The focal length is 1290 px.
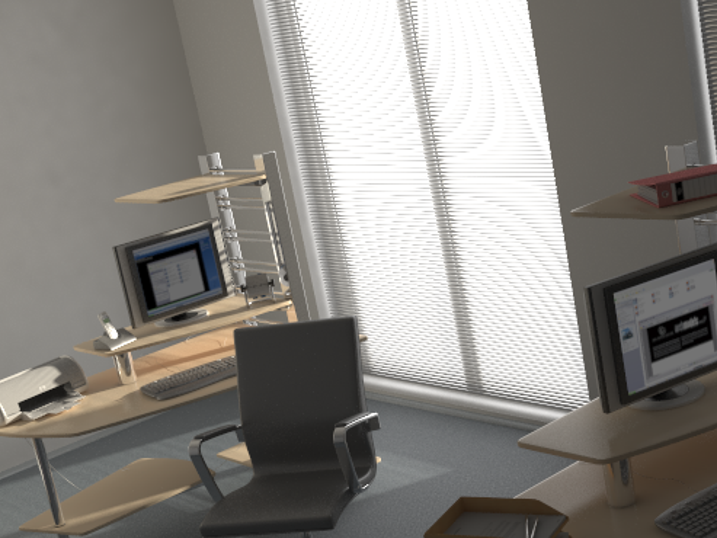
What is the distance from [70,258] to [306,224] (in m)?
1.31

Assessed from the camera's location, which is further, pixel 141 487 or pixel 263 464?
pixel 141 487

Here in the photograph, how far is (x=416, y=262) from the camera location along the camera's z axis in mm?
6645

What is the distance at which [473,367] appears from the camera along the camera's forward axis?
21.4 feet

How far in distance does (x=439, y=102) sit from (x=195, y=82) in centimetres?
204

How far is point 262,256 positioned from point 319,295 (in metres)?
0.50

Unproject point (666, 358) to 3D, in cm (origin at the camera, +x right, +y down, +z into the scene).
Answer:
(89, 26, 367)

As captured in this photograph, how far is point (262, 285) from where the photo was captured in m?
5.93

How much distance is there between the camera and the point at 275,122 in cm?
714

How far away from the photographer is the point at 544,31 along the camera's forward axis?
5.42 m

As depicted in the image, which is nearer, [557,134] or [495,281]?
[557,134]

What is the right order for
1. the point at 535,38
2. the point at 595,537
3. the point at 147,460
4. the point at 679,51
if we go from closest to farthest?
the point at 595,537 < the point at 679,51 < the point at 535,38 < the point at 147,460

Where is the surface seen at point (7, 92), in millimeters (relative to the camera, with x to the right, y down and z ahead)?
(-1852, -936, 7015)

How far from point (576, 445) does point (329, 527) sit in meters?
1.12

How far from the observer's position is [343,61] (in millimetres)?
6627

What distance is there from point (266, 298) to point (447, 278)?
1.02 metres

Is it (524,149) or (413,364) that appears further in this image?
(413,364)

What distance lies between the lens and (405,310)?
685 cm

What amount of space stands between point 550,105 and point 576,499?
2.37 m

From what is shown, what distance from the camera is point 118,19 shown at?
24.2 ft

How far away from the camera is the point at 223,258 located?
19.6ft

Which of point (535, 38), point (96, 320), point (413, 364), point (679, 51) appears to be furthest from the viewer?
point (96, 320)

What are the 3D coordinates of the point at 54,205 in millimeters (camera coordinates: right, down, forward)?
(-1657, -345, 7210)
